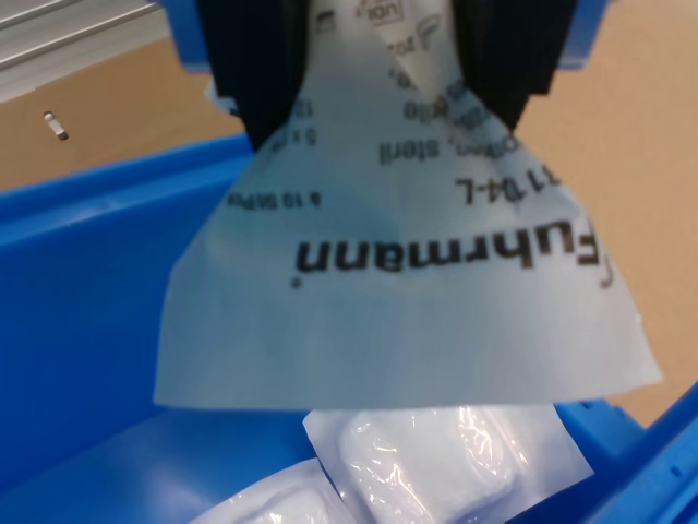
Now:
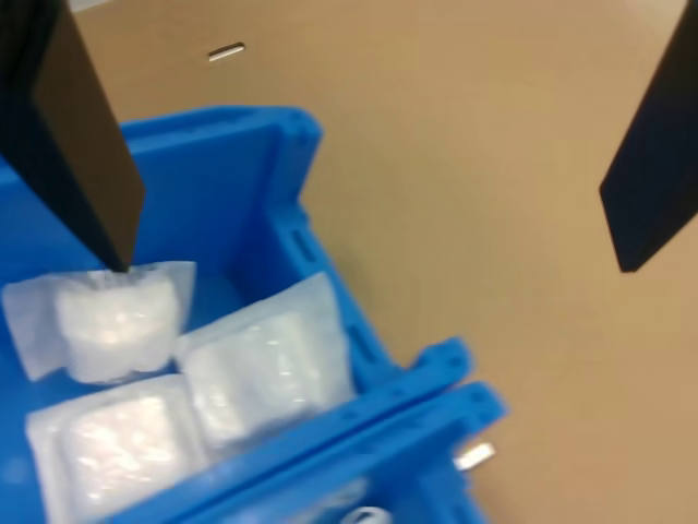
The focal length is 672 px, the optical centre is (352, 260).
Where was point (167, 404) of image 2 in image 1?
[324, 503]
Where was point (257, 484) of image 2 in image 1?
out of view
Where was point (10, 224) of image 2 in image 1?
[111, 283]
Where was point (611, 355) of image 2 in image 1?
out of view
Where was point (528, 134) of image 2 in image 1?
[636, 137]
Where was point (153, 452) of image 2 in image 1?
out of view
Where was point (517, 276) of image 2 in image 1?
[674, 293]
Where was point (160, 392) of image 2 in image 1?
[312, 486]
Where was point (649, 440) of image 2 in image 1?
out of view
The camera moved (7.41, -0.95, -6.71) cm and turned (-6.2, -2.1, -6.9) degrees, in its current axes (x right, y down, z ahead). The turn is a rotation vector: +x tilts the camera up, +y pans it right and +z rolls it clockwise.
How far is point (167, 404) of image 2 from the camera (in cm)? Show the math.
Same point in image 1: (324, 503)
Lens distortion: small
Without the rotation = (324, 503) rotated by (6.2, 2.1, 6.9) degrees = (325, 420)
Parallax in x = 325 - 167 = 158 px
Pixels from centre = 325 - 352 = -27 px
Depth = (focal length * move right - pixels from centre * move ahead) / parallax = (672 * 7.41 - (-27) * (-6.71)) / 158 = (4979.52 - 181.17) / 158 = 4798.35 / 158 = 30.4 cm
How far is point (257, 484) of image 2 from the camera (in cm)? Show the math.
Same point in image 1: out of view, so can't triangulate
Depth by eye ~ 22.1 cm
